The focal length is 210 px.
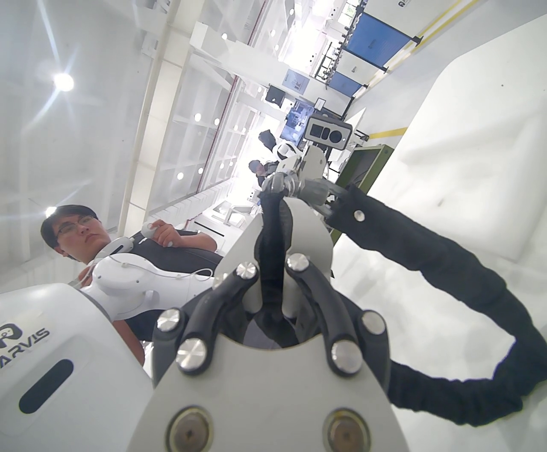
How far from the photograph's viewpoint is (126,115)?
3.555 meters

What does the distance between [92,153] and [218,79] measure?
3258 mm

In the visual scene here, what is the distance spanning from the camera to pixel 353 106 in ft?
17.519

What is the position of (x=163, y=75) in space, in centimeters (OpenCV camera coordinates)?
(-207.9, -264.8, 367.6)

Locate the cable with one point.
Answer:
[462,278]

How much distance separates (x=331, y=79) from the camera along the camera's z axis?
494.0cm

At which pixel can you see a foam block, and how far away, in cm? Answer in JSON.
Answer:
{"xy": [469, 141], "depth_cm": 26.5}

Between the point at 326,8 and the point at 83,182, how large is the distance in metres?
6.779

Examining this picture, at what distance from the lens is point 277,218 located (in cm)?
11.6

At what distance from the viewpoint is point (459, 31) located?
6.540ft

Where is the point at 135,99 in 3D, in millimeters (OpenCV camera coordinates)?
(-2529, -2141, 3568)

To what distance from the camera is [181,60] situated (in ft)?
11.835

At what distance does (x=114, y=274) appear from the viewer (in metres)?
0.410

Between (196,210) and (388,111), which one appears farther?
(196,210)

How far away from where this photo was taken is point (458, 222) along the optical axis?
0.252 metres

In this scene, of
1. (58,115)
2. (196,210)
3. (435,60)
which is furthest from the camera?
(196,210)

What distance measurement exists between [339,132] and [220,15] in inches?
212.08

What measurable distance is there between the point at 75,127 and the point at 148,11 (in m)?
2.193
